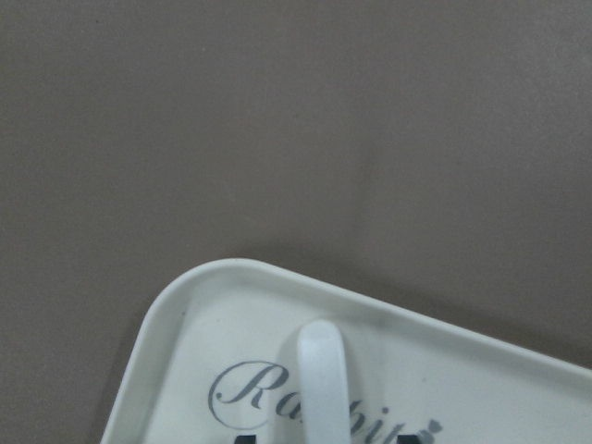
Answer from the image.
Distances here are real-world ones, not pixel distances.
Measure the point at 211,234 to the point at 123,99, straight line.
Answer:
approx. 6.4 cm
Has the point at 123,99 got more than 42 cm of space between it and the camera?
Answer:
no
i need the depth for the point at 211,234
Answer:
approx. 16.7 cm
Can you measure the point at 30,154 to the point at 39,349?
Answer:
approx. 7.5 cm
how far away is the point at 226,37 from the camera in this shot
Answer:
approx. 17.2 cm
